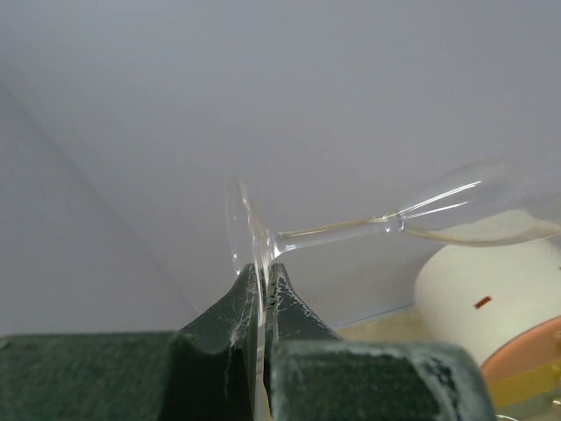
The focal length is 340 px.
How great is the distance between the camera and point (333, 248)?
2.101 ft

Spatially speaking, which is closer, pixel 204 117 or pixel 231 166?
pixel 204 117

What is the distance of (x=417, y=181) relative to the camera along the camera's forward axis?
56.7 cm

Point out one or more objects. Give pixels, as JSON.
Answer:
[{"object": "stem", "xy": [337, 233]}]

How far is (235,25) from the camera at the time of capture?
415 millimetres

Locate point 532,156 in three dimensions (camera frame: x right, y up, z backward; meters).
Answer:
(0.407, 0.093, -0.554)

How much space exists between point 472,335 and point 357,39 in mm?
407

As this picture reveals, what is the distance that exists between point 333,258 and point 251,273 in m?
0.537

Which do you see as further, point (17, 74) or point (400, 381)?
point (17, 74)

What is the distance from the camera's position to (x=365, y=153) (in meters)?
0.530

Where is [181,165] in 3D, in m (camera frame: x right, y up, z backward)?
(-0.157, 0.073, -0.516)

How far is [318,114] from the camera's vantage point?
0.489 metres

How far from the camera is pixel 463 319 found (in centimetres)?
45.2

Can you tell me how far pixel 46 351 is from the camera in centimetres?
3.2

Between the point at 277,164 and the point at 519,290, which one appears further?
the point at 277,164

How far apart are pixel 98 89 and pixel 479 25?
50.2cm

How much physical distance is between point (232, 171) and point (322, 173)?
5.56 inches

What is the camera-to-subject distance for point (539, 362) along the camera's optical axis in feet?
1.358
